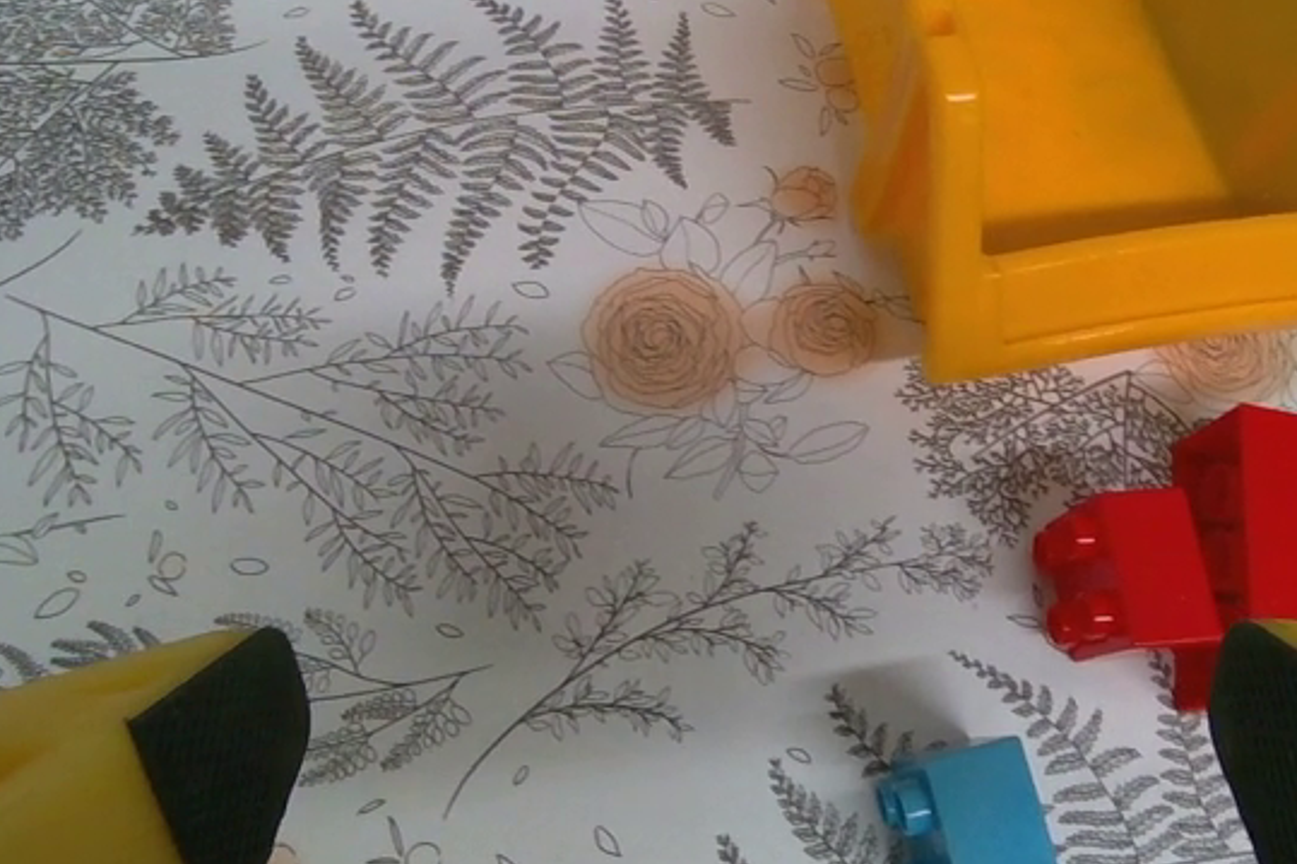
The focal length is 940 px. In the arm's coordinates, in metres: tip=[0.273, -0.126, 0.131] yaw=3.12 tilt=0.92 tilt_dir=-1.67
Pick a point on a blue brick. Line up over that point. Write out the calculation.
Blue brick: at (968, 833)
Spot straight below the gripper: (702, 738)
Offset right in the image ≈ 0.046 m
Offset up in the image ≈ -0.018 m
Image right, in the arm's axes = (cos(yaw), sin(yaw)) = (cos(3.12), sin(3.12)) = (-1.000, 0.022)
Image up, in the arm's axes = (-sin(yaw), cos(yaw)) = (-0.022, -1.000)
Move = offset right × image right + offset up × image up = 0.046 × (-1.000, 0.022) + (-0.018) × (-0.022, -1.000) = (-0.046, 0.019) m
Goal = tip + move = (0.273, -0.126) + (-0.046, 0.019) = (0.227, -0.107) m
Length of the move = √((-0.046)² + 0.019²) = 0.050 m
Lined up already (within 0.02 m)? 0.050 ≥ 0.02, so no
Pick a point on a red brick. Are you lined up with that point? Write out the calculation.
Red brick: at (1211, 557)
Spot straight below the gripper: (702, 738)
Offset right in the image ≈ 0.111 m
Offset up in the image ≈ 0.034 m
Image right, in the arm's axes = (cos(yaw), sin(yaw)) = (cos(3.12), sin(3.12)) = (-1.000, 0.022)
Image up, in the arm's axes = (-sin(yaw), cos(yaw)) = (-0.022, -1.000)
Move = offset right × image right + offset up × image up = 0.111 × (-1.000, 0.022) + 0.034 × (-0.022, -1.000) = (-0.112, -0.032) m
Goal = tip + move = (0.273, -0.126) + (-0.112, -0.032) = (0.161, -0.158) m
Length of the move = √((-0.112)² + (-0.032)²) = 0.116 m
Lined up (within 0.02 m)? 0.116 ≥ 0.02, so no
